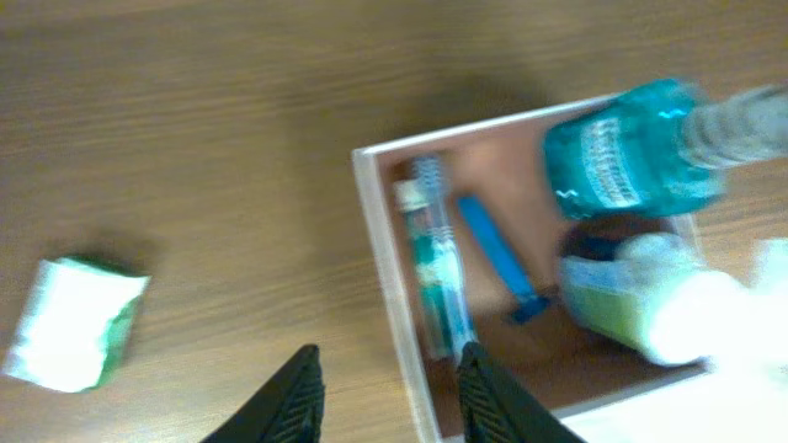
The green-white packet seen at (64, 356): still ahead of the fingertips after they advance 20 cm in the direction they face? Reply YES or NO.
NO

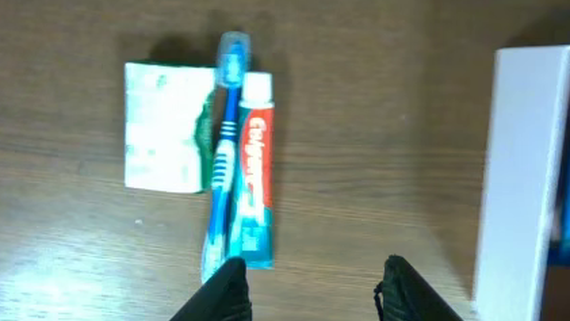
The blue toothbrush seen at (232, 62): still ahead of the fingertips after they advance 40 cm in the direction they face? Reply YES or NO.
NO

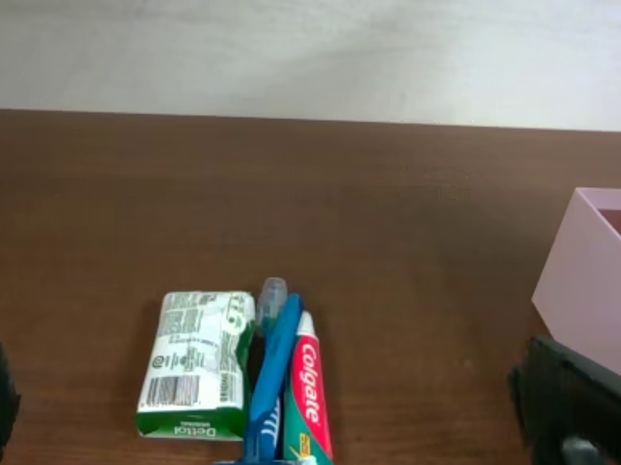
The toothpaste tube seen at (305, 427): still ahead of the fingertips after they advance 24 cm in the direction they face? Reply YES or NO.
NO

